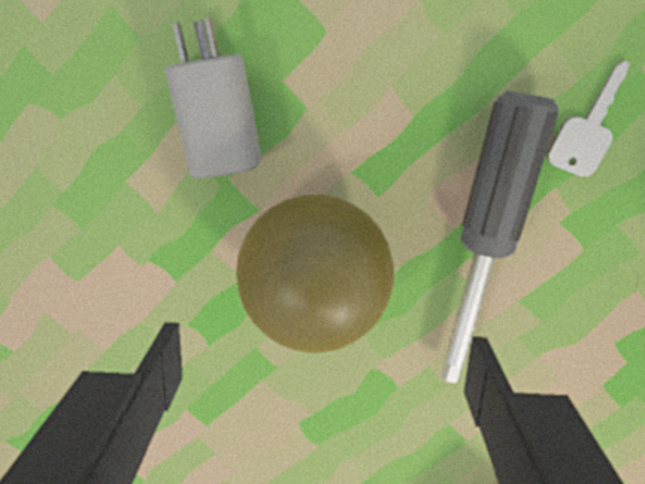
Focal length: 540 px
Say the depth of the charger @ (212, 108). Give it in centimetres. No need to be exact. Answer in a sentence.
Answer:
In camera coordinates, the charger @ (212, 108) has a depth of 21 centimetres.
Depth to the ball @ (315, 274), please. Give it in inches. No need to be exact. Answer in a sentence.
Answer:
The z-distance from the camera to the ball @ (315, 274) is 8 inches.
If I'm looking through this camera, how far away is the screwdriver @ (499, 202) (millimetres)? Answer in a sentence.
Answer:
The screwdriver @ (499, 202) sits 225 millimetres from the camera.
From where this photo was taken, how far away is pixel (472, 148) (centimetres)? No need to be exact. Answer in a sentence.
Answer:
From where the picture was taken, pixel (472, 148) is about 24 centimetres away.
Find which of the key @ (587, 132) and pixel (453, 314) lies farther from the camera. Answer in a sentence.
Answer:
Looking at the key @ (587, 132) and pixel (453, 314), the one further back is pixel (453, 314).
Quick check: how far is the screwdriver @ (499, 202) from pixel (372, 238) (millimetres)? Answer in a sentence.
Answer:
The screwdriver @ (499, 202) and pixel (372, 238) are 58 millimetres apart.
